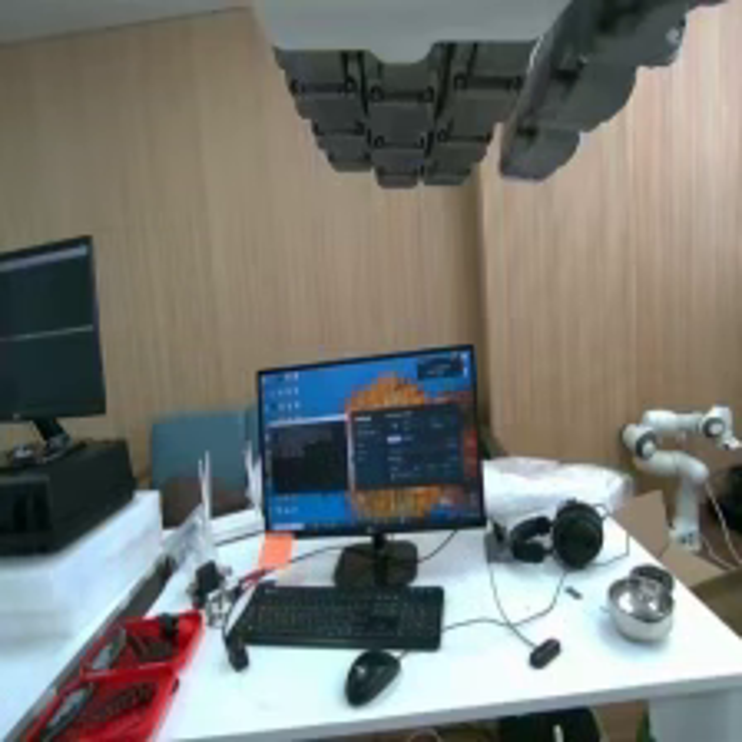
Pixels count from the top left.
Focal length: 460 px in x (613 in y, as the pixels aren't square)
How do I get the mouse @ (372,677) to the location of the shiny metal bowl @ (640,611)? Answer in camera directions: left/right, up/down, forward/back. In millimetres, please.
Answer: 481 to the right; 68 up; 39 forward
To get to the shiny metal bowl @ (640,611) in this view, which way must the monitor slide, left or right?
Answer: right
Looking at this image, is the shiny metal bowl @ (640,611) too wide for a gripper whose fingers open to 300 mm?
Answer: No.
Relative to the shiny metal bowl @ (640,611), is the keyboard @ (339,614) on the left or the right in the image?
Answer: left
